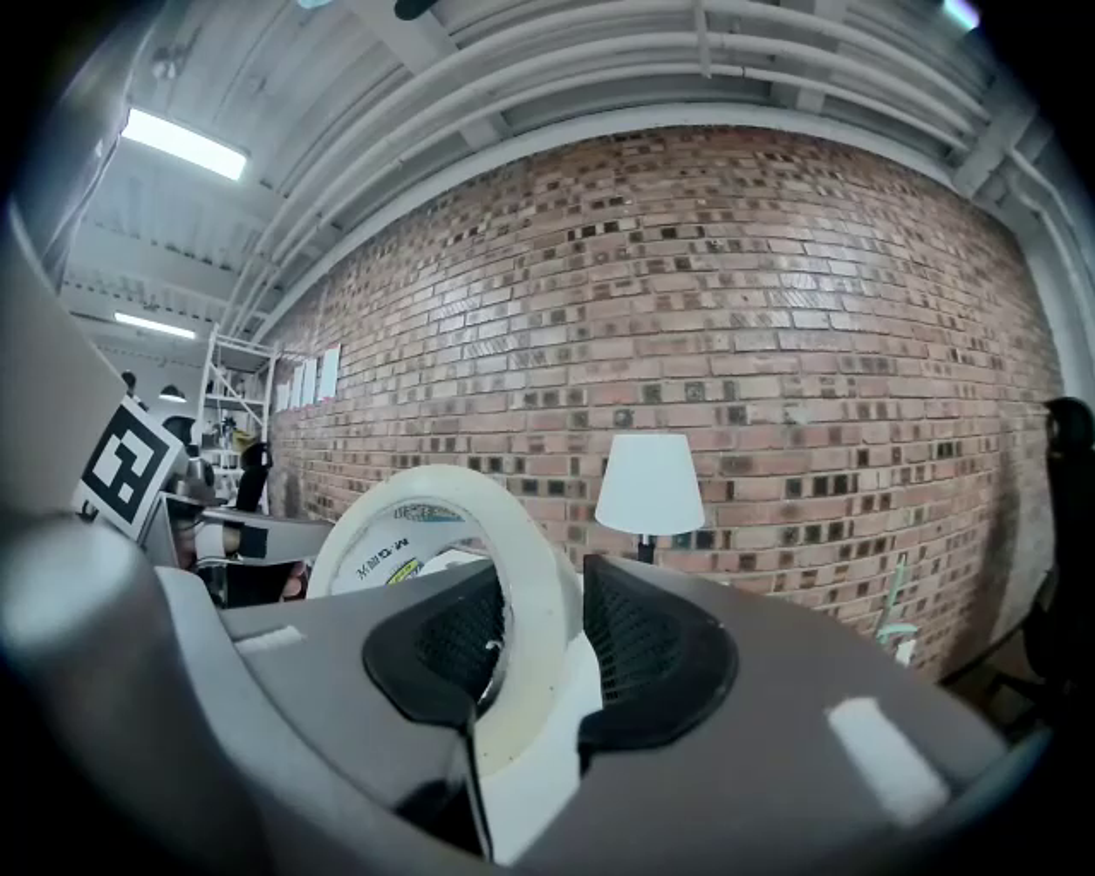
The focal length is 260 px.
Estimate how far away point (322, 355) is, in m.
1.21
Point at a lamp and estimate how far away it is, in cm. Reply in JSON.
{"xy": [647, 491], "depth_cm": 40.4}
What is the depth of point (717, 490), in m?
0.53
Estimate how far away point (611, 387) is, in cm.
63.4
